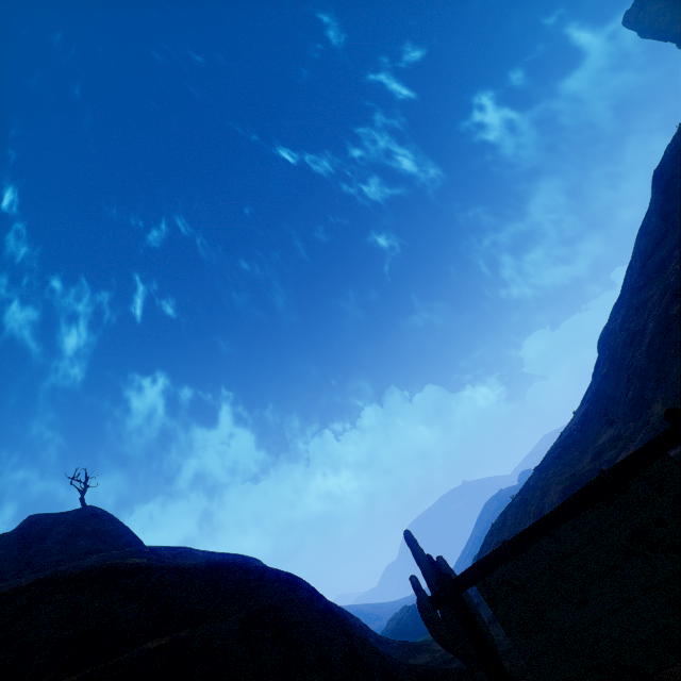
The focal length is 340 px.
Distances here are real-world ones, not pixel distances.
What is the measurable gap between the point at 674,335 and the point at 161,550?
33.3 metres

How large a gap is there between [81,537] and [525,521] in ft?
121

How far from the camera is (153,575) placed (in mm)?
9273

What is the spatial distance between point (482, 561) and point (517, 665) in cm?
940

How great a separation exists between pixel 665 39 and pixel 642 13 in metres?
6.76

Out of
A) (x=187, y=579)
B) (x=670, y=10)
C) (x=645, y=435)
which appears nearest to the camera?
(x=187, y=579)

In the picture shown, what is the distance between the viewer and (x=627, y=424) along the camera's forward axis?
23.6m

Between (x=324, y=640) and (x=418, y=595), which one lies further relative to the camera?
(x=418, y=595)

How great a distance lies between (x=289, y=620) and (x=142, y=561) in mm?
6173

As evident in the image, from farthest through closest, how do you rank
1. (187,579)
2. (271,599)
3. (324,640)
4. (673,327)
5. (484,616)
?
(484,616) > (673,327) > (187,579) > (271,599) > (324,640)

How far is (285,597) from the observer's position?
8.41m

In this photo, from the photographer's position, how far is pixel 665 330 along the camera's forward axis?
2161 cm

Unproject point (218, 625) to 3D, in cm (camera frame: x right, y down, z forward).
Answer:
(-238, 557, 666)

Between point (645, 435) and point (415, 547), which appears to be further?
point (645, 435)

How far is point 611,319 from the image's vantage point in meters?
43.2

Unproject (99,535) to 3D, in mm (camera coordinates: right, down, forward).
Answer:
(-18027, 14605, 25469)

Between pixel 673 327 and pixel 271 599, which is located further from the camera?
pixel 673 327

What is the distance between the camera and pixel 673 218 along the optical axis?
30922mm

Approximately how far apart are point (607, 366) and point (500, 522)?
70.2ft

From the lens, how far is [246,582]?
29.6 ft

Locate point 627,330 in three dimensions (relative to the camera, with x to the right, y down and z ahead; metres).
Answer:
(26.95, -0.95, 32.00)

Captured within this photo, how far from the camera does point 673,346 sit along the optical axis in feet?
67.3
